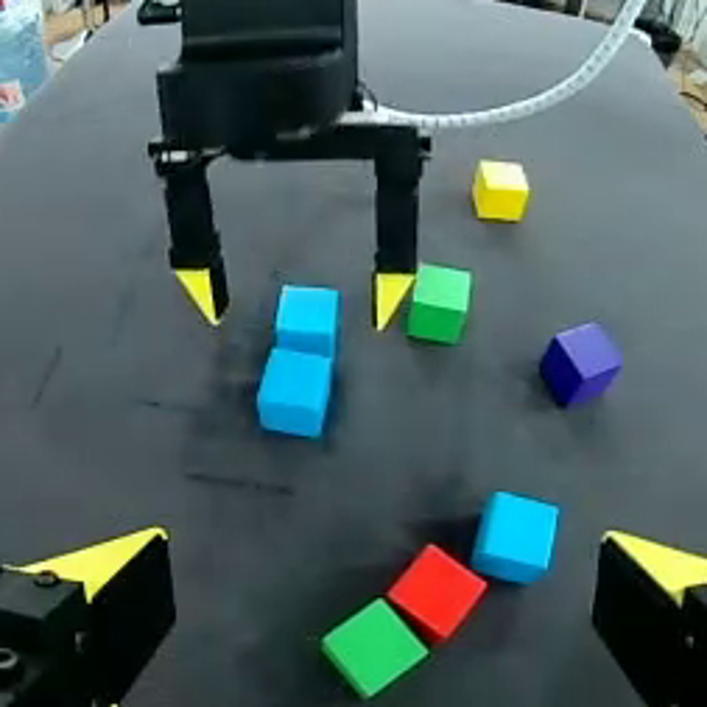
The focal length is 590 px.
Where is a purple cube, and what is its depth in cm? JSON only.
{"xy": [582, 361], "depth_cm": 29.7}
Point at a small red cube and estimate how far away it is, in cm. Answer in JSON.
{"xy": [440, 591], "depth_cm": 22.2}
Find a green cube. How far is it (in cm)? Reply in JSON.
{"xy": [370, 646], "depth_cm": 20.5}
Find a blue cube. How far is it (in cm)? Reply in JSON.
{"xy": [512, 549], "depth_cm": 23.4}
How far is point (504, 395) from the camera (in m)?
0.318
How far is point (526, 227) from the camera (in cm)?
40.6
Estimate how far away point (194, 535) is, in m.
0.253
